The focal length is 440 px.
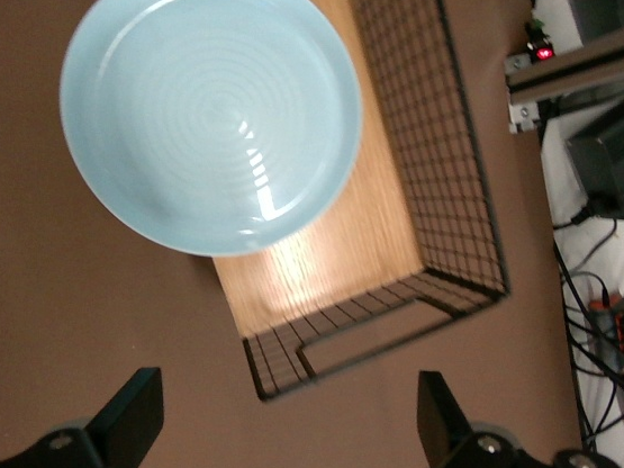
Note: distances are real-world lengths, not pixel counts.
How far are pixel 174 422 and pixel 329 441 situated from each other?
0.581ft

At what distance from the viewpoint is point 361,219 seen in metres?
0.33

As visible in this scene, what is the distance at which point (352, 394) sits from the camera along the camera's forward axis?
511 mm

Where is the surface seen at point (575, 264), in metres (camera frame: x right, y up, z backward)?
(0.352, -0.041, -0.569)

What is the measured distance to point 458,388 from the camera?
0.55m

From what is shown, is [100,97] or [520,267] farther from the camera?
[520,267]

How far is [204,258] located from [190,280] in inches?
1.05

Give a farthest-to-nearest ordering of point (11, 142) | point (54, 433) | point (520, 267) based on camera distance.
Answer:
point (520, 267), point (11, 142), point (54, 433)

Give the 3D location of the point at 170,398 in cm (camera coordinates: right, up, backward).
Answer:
(-14.8, -17.2, -46.1)

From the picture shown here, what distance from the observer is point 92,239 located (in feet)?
1.40

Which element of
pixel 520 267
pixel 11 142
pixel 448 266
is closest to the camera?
pixel 448 266

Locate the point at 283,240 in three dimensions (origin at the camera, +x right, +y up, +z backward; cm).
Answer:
(-1.8, -0.4, -29.0)

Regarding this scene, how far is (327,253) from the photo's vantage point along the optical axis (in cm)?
32.7

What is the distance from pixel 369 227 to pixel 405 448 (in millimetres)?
344

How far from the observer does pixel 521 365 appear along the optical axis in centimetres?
56.6

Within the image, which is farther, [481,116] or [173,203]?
[481,116]

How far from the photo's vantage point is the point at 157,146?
10.95 inches

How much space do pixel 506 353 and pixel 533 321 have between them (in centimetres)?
5.6

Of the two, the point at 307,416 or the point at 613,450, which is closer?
the point at 307,416

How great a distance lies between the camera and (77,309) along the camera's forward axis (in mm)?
429

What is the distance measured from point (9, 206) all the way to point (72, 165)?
0.07 meters

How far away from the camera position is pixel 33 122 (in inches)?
15.82

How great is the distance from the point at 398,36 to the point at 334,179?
123 millimetres
